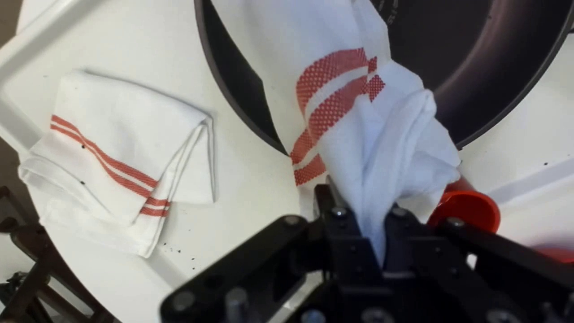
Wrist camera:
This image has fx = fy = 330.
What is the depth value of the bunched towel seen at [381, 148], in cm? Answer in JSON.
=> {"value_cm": 15.1}
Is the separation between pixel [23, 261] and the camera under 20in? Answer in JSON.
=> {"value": false}
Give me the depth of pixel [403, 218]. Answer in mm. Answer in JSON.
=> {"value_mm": 127}
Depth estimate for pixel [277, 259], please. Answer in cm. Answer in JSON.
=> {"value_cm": 10.2}
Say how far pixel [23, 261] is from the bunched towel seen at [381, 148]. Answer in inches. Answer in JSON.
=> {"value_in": 43.2}
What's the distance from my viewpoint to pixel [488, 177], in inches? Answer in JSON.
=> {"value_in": 16.1}
